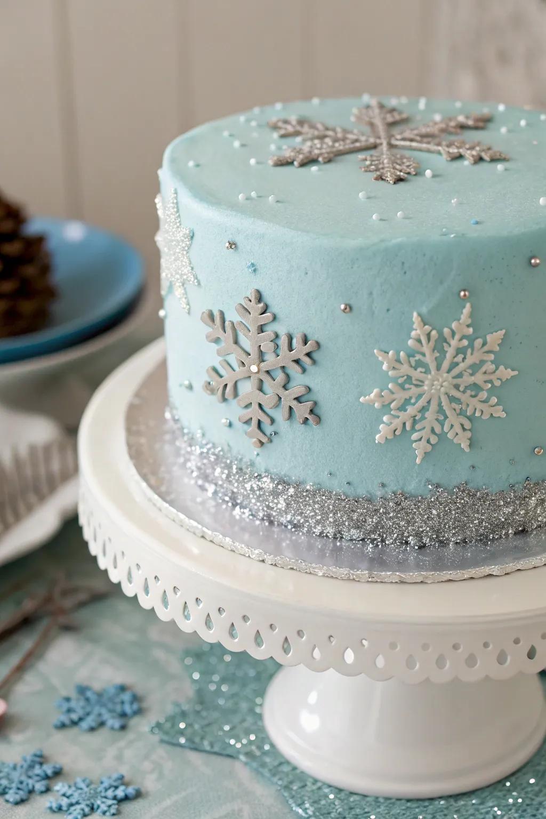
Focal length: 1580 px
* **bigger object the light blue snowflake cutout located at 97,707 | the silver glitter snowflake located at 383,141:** silver glitter snowflake
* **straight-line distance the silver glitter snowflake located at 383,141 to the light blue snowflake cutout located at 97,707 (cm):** 27.6
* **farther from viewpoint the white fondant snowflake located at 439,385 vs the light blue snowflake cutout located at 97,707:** light blue snowflake cutout
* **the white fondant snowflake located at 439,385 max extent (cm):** 6.0
